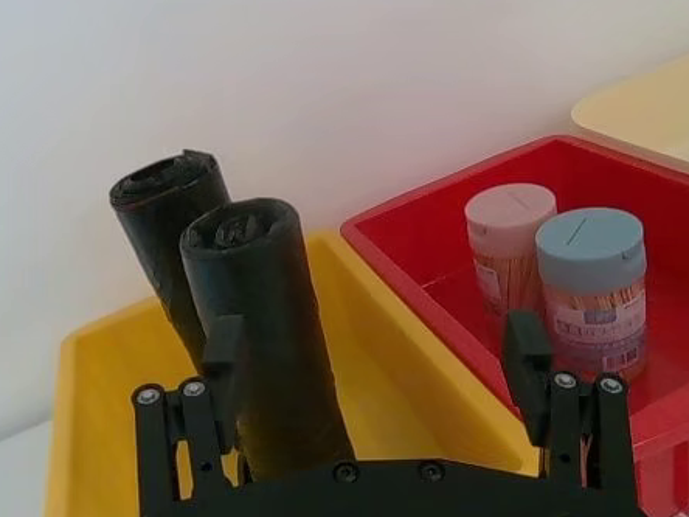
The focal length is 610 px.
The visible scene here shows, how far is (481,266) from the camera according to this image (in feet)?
1.109

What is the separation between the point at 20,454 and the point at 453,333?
11.30 inches

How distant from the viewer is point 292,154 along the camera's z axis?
0.398 metres

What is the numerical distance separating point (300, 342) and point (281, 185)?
0.210 m

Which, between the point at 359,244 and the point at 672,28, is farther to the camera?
the point at 672,28

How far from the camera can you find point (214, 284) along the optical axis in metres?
0.193

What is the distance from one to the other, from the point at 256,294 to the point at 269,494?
8.6 centimetres

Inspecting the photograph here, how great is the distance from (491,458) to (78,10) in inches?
11.77

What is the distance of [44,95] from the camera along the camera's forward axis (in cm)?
32.8

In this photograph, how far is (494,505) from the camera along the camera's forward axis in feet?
0.369

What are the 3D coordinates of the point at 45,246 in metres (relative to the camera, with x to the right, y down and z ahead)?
(-0.173, -0.007, 0.356)

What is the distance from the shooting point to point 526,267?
1.063 ft

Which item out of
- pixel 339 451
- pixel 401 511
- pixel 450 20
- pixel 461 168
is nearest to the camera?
pixel 401 511

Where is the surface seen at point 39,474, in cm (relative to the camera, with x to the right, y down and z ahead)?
(-18.1, 12.8, 36.6)

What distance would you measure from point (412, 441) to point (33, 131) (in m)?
0.260

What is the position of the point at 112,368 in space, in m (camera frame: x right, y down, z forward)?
(-0.138, 0.066, 0.368)

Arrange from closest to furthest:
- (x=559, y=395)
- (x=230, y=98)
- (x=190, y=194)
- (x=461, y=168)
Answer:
(x=559, y=395) → (x=190, y=194) → (x=230, y=98) → (x=461, y=168)

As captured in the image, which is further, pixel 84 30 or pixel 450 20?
pixel 450 20

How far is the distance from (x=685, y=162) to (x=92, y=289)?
35.6 cm

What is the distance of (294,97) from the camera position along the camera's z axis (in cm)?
38.6

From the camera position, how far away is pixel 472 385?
241 millimetres

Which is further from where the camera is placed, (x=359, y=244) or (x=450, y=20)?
(x=450, y=20)

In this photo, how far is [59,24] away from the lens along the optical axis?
12.58 inches
